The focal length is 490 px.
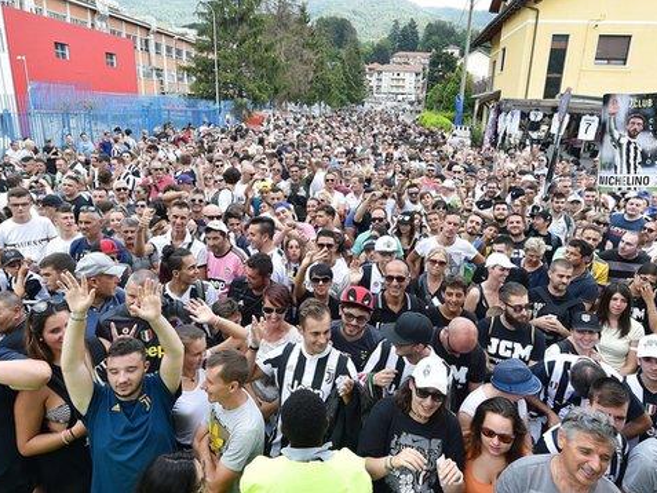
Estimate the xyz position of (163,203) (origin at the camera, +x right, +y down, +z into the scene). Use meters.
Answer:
(-2.73, -0.71, 7.88)

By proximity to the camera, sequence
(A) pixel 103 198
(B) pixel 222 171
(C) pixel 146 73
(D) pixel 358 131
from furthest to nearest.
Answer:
(C) pixel 146 73 → (D) pixel 358 131 → (B) pixel 222 171 → (A) pixel 103 198

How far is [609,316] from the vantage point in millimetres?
4512

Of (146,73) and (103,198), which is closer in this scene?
(103,198)

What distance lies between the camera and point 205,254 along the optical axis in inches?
215

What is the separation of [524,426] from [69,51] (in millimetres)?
39602

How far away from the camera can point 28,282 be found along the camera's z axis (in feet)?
15.4

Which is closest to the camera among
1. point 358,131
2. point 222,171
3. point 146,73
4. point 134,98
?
point 222,171

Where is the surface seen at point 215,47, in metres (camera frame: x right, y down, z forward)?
(-8.72, -15.31, 37.09)

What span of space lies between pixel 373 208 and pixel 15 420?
5.67 m

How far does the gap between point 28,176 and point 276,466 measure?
9810mm

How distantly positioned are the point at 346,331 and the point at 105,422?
1.85 m

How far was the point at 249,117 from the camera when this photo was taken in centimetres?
4206

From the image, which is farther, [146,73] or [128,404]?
[146,73]

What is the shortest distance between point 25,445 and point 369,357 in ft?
7.57

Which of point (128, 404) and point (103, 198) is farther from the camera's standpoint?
point (103, 198)

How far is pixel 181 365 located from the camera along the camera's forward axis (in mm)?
2750

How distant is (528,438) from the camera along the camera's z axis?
10.1 ft

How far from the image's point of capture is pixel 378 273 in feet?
17.1

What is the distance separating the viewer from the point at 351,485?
7.68 feet

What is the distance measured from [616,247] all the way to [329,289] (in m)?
4.53

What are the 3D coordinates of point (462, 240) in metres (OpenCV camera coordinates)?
(1.68, -0.08, 6.37)

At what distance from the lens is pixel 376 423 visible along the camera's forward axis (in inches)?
117
